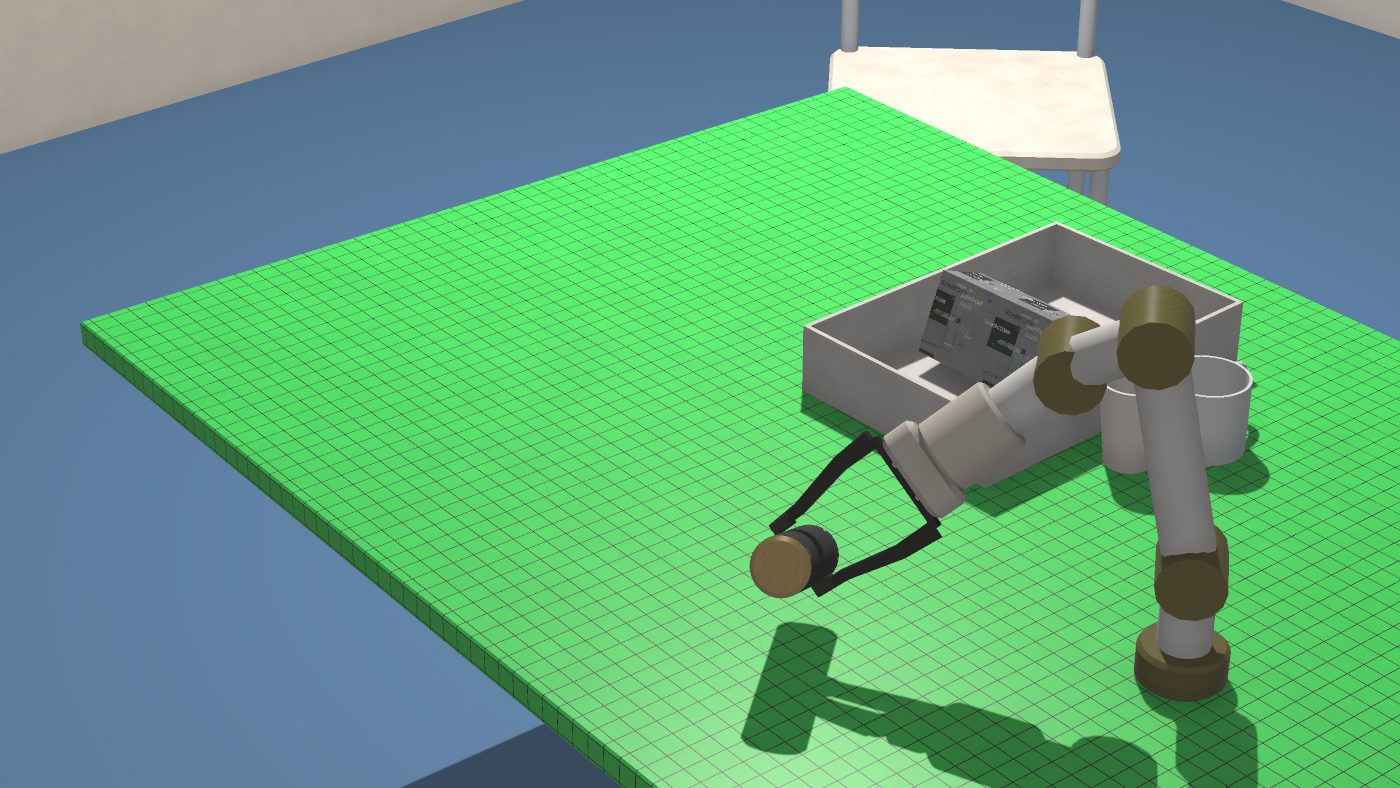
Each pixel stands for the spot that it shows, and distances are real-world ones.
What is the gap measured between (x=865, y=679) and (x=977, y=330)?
1.760 feet

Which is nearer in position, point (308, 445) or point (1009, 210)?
point (308, 445)

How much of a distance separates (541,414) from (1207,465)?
66.6cm

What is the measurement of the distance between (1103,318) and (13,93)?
9.193 ft

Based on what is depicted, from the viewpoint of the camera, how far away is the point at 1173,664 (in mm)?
2191

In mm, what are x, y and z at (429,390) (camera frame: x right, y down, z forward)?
(-279, -4, 2683)

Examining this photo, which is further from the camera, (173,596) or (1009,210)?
(173,596)

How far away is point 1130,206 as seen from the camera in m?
4.769

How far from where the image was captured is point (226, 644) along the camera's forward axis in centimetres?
353.6

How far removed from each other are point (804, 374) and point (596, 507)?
0.309m

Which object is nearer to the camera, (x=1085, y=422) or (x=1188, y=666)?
(x=1188, y=666)

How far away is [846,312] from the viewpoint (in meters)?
2.676

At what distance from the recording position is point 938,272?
275.3 cm

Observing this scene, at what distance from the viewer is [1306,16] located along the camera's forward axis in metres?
5.621

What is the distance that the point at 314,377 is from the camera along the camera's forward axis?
2.708 meters

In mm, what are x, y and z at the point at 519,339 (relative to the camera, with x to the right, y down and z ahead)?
(-193, -58, 2782)

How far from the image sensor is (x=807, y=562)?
2180 millimetres
